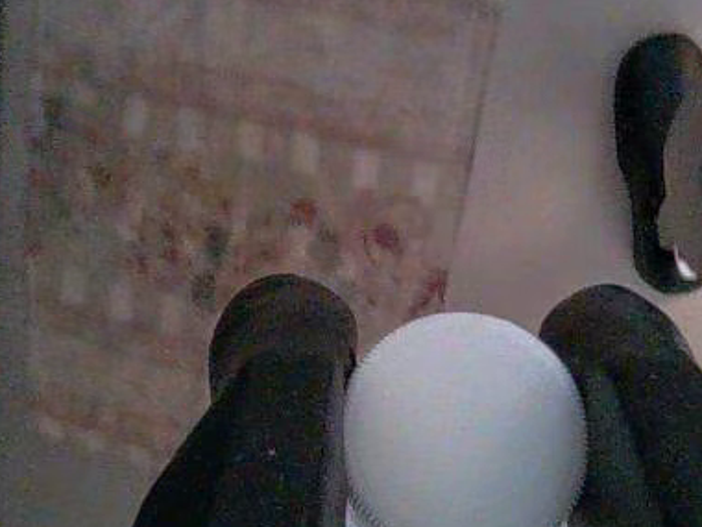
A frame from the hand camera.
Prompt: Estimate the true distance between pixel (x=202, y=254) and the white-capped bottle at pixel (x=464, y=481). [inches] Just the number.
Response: 25.0

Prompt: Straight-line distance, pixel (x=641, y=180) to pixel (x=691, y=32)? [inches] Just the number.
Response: 4.4

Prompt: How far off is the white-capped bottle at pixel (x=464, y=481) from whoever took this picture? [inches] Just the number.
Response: 3.0

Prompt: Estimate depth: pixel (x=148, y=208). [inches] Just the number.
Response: 27.4

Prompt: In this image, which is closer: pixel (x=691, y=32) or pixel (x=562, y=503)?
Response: pixel (x=562, y=503)

